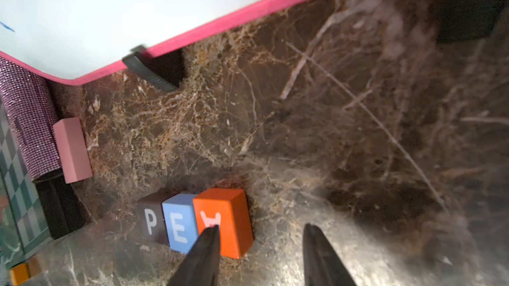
- Gripper shoves the cube at (151, 203) sideways, camera view: which way does it go, left or right?
- Left
- Nudging the cube at (151, 203) so it sits nearer the image's vertical centre line means moving it which way, left or right?
- Right
